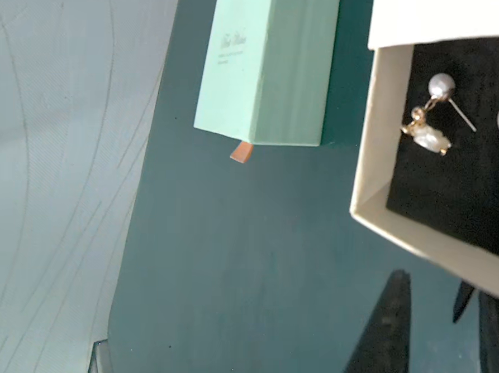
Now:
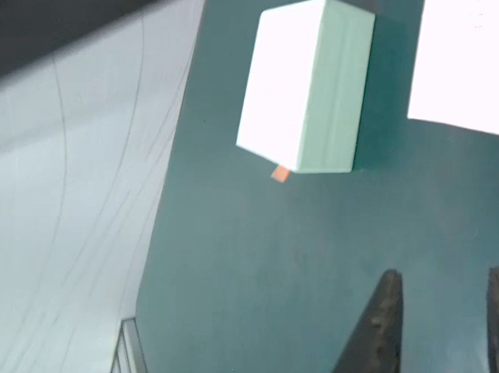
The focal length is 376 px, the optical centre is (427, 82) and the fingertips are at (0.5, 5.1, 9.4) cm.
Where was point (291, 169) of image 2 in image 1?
[249, 142]
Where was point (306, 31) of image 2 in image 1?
out of view
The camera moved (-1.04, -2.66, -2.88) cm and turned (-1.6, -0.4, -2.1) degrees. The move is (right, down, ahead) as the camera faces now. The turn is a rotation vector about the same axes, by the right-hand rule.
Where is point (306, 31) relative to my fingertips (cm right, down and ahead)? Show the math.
Same point in image 1: out of view, so can't triangulate
Depth by eye ≈ 22.2 cm
Right of the camera ≈ -7.2 cm
Down from the camera ≈ -2.8 cm
Offset = (right, down, depth) - fingertips = (-7.2, -2.8, 22.2) - (0.5, 5.1, 9.4) = (-7.7, -7.9, 12.8) cm
Would closing now pinch that exact spot? no
